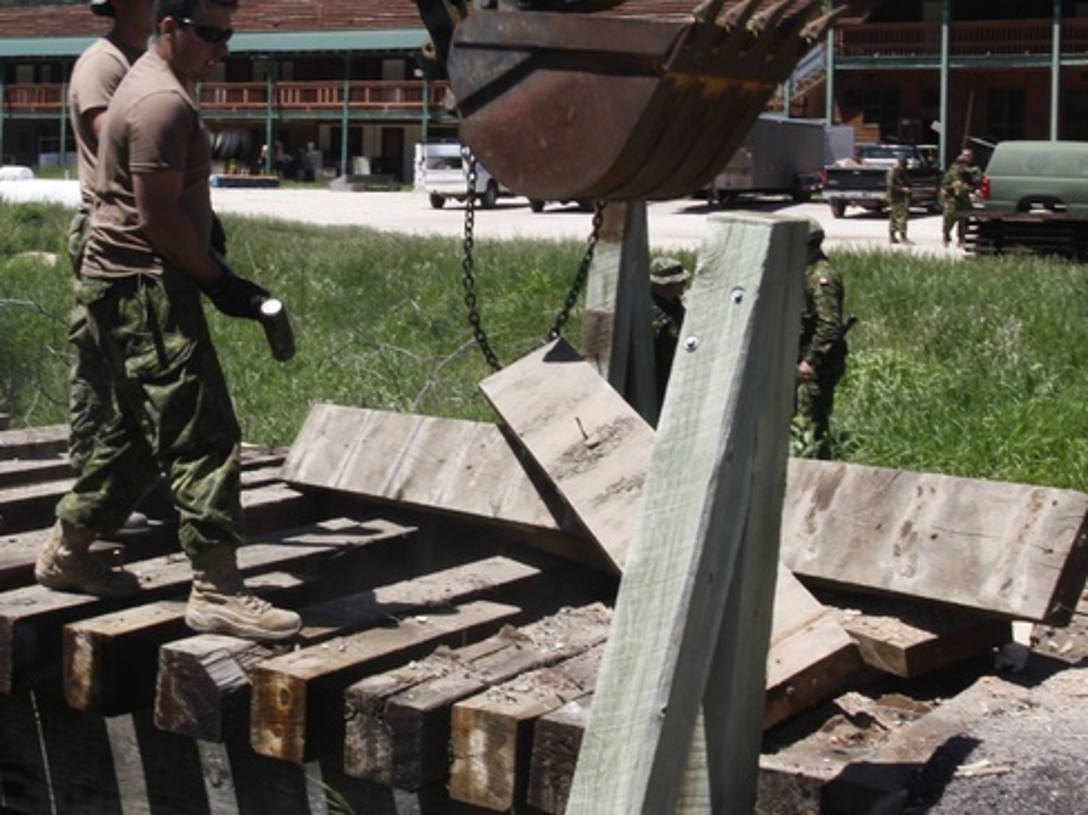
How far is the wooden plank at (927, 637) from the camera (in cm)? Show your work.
Edge pixels: (843, 621), (1005, 643)
Real span ≈ 37.2 cm
Span in pixels = √((1005 − 843)² + (643 − 621)²) = 163 px
Focal length ≈ 1970 px
Distance from the camera = focal length × real span / span in pixels = 1970 × 37.2 / 163 = 449.6 cm
